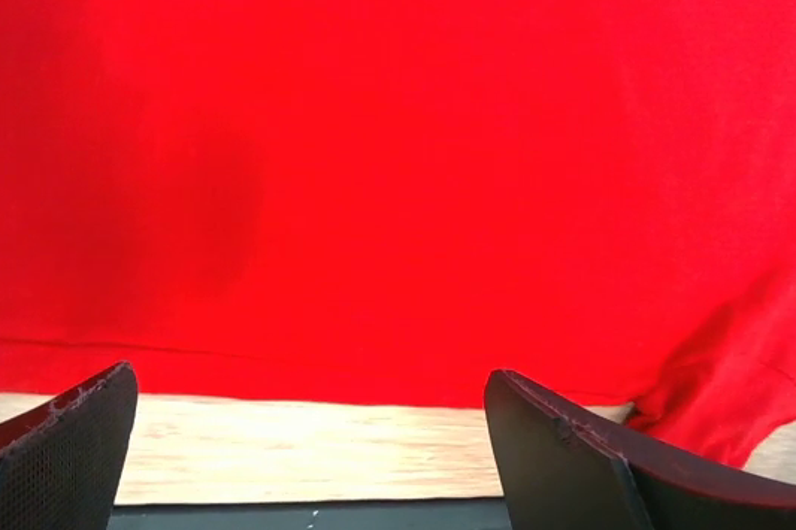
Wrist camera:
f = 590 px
Centering the tool tip on the red cloth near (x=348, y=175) calls for a sideways translation of 0.5 inches to the right.
The along-axis distance from the fingertips to the red cloth works out to 3.7 inches.
